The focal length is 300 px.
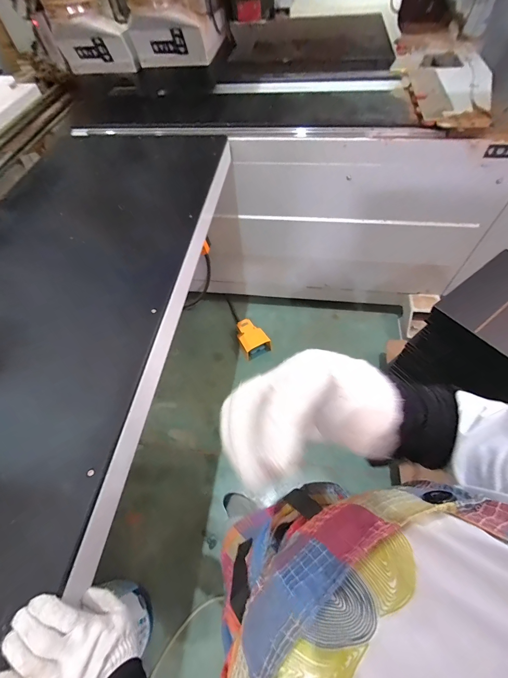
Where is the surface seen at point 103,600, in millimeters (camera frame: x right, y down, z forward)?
(-203, 353, 398)

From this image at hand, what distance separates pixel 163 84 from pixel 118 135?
0.26m

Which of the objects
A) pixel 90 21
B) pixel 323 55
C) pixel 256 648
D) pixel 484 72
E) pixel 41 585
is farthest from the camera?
pixel 323 55

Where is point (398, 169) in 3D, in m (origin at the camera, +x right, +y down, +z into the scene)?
(0.522, -0.612, 1.066)

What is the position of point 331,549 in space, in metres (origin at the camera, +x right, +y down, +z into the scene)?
(0.062, 0.167, 0.234)

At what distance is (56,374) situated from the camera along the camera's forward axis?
1.773 feet

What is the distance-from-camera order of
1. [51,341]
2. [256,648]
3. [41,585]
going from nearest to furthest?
[256,648] → [41,585] → [51,341]

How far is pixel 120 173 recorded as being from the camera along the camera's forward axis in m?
0.91

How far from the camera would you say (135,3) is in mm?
849

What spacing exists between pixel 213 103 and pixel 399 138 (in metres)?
0.69

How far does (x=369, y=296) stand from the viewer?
1.60 metres

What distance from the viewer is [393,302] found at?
162.7 centimetres

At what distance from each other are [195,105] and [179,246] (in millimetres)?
800

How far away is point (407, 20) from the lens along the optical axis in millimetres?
1396

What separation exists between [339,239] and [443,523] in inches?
51.65

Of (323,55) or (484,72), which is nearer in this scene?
(484,72)

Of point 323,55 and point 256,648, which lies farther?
point 323,55

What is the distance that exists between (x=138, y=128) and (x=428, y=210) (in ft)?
3.71

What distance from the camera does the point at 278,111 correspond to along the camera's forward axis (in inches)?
41.85

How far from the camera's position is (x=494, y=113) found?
175.0 centimetres

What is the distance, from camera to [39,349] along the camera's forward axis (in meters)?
0.56

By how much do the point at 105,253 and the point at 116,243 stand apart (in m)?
0.04

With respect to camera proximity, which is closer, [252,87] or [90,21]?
[90,21]
